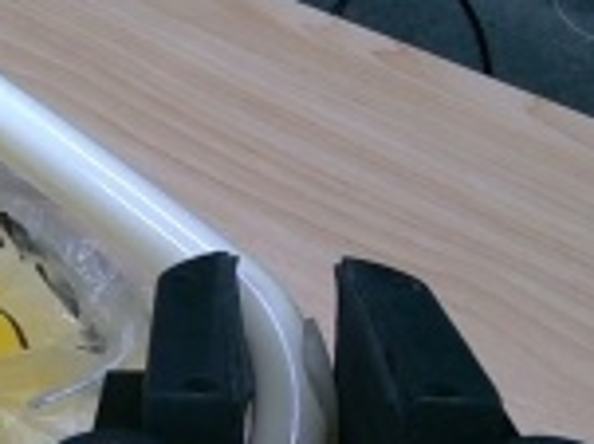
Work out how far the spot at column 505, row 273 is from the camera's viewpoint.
Looks like 33.1 centimeters.
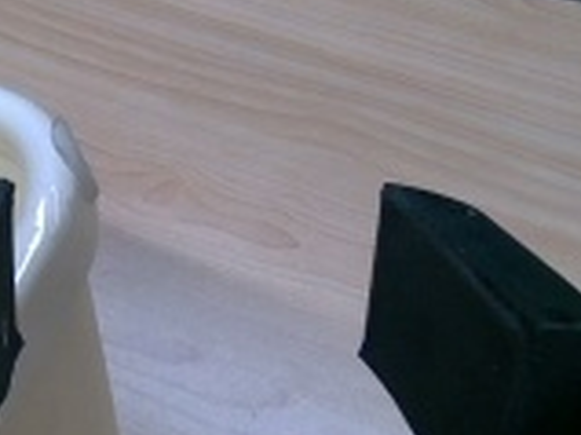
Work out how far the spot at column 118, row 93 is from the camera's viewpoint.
Looks like 35.1 centimeters.
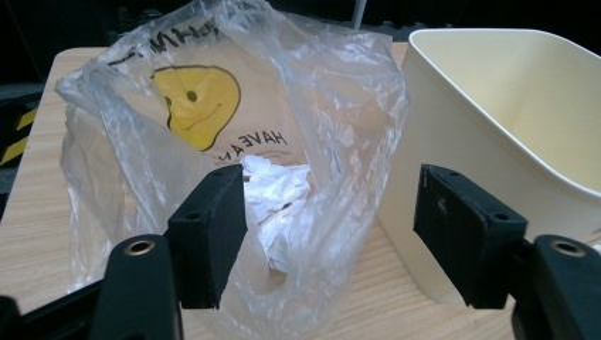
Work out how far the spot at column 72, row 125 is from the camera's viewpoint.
Looks like 16.0 centimeters.
